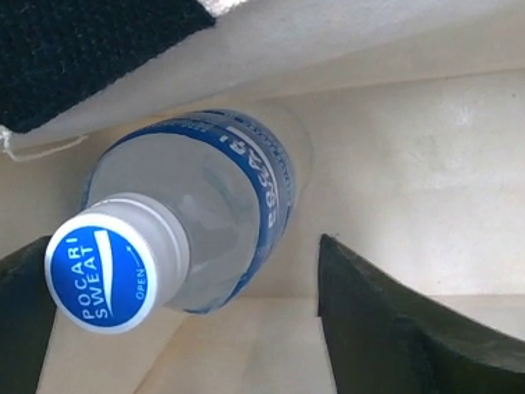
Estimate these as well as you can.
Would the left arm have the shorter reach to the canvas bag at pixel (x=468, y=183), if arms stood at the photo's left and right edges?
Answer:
No
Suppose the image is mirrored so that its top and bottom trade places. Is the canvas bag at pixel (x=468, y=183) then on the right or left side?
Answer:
Right
